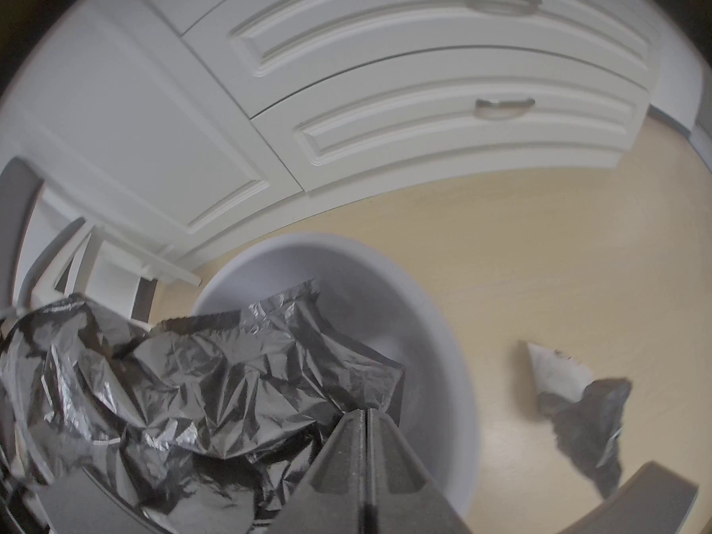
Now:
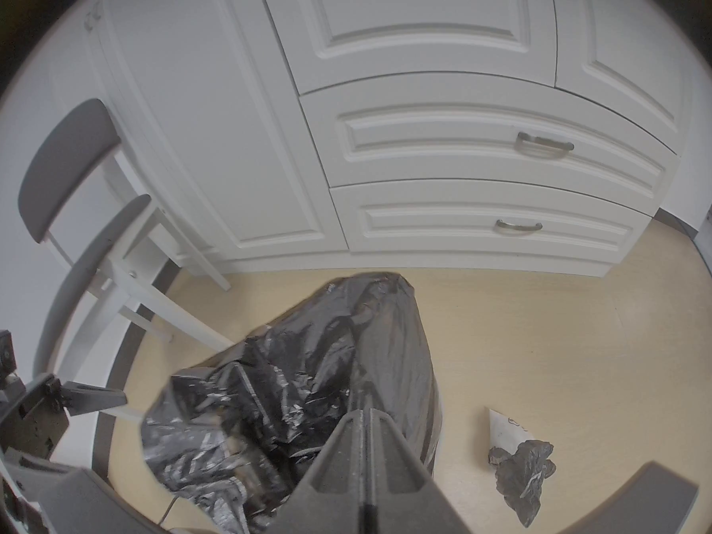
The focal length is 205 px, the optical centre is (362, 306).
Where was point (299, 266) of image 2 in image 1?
[260, 231]
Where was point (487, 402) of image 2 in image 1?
[522, 334]
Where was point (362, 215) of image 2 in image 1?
[302, 139]
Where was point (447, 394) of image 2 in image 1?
[468, 334]
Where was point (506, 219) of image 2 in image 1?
[487, 96]
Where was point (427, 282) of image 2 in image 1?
[411, 203]
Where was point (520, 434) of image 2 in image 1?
[576, 371]
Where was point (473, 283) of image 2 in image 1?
[468, 191]
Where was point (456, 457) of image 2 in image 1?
[496, 413]
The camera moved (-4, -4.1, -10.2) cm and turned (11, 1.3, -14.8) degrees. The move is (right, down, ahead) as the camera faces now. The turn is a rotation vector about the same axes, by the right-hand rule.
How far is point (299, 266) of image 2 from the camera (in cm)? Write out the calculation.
In image 1: (260, 231)
Lens distortion: too large to triangulate
Estimated depth ~ 63.2 cm
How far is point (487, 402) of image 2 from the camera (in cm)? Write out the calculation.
In image 1: (522, 334)
Lens distortion: too large to triangulate
Estimated depth ~ 35.2 cm
